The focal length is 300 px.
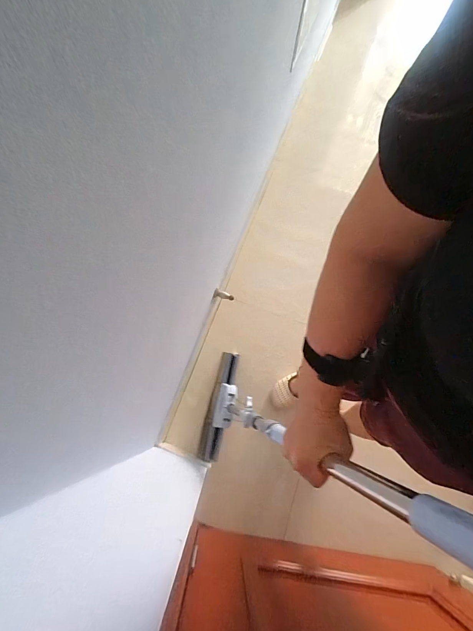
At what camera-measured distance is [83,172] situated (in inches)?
30.67

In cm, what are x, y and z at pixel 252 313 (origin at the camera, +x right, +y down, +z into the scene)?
(6.7, -1.0, 125.0)

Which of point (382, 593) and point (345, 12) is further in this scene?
point (345, 12)

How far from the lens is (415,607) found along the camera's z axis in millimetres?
693

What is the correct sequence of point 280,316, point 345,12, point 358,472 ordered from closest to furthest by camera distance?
1. point 358,472
2. point 280,316
3. point 345,12

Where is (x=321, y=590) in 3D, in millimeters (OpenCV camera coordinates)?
(199, 639, 710)

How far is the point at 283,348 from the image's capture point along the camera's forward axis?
3.929 feet

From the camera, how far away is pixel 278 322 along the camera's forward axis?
1.245 m

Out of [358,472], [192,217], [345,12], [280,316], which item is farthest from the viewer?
[345,12]

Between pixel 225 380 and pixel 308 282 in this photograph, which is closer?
pixel 225 380

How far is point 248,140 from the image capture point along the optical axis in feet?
3.566

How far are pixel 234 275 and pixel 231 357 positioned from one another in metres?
0.362

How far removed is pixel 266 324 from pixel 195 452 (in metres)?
0.540

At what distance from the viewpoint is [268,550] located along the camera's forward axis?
2.720ft

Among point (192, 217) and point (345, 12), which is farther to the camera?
point (345, 12)

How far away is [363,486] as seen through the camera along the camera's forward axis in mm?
290

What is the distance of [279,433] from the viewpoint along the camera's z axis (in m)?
0.531

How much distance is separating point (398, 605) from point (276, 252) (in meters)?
1.126

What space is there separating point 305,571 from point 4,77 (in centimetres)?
126.5

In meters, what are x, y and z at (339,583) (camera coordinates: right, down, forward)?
(0.253, 0.655, 0.744)

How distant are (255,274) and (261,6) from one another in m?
0.791

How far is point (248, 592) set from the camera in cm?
64.9

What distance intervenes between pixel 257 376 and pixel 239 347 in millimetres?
126
